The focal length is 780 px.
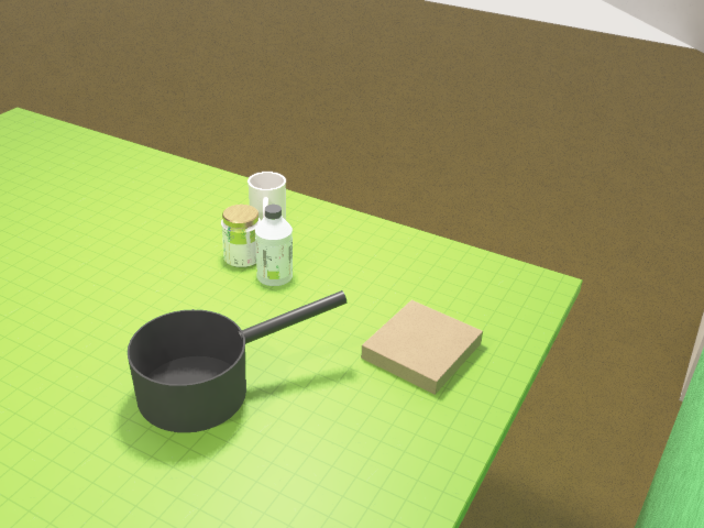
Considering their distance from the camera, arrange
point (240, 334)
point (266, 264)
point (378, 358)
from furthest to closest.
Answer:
1. point (266, 264)
2. point (378, 358)
3. point (240, 334)

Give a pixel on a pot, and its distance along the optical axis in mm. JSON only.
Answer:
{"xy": [199, 359], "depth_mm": 1240}

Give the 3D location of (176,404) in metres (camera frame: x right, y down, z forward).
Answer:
(-0.245, 0.196, 1.081)

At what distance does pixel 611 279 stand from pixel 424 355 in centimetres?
179.1

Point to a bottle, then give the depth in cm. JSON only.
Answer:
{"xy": [274, 248], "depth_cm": 136.9}

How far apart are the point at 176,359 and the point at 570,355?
5.155 ft

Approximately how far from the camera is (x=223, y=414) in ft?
3.69

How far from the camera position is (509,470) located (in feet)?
6.80

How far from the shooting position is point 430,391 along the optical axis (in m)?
1.20

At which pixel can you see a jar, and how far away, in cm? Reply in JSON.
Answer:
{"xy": [240, 234], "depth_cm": 141.2}

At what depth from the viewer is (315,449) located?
1099 millimetres

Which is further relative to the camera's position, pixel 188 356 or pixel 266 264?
pixel 266 264

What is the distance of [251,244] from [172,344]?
11.24 inches

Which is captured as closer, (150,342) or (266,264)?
(150,342)

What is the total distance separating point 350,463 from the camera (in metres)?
1.08

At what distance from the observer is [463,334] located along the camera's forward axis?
4.185ft

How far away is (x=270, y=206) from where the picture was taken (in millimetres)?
1367

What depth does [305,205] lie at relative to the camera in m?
1.66

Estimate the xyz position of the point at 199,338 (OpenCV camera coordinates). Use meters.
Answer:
(-0.241, 0.118, 1.226)

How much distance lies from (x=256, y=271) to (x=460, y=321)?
1.269 feet

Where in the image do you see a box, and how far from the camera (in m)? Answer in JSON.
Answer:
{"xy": [421, 345], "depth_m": 1.249}
